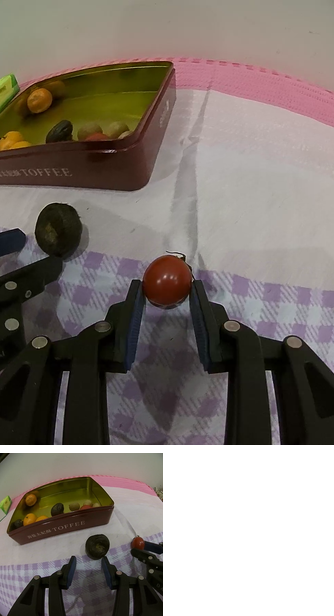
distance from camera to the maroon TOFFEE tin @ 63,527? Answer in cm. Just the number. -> 13.9
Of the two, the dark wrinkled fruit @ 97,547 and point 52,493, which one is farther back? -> point 52,493
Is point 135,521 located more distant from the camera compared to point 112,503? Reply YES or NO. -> YES
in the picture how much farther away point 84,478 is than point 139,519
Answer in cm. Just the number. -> 4.1
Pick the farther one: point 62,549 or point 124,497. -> point 124,497
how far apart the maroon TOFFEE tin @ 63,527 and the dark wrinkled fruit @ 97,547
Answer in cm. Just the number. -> 7.1
